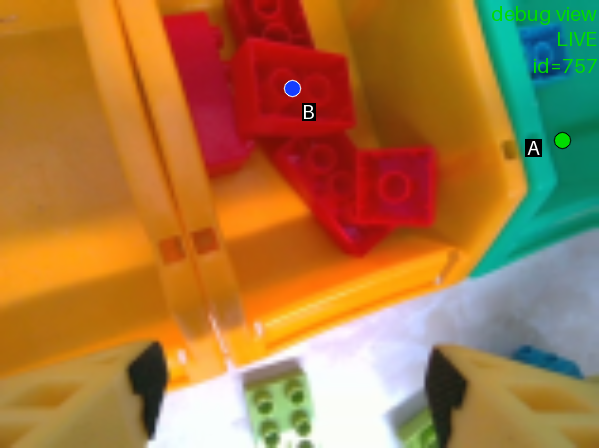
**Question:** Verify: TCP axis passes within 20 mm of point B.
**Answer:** No

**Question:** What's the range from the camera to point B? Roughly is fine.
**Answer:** ~149 mm

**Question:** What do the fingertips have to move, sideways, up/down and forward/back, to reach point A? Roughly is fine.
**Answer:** 167 mm to the right, then 20 mm up, then 162 mm forward

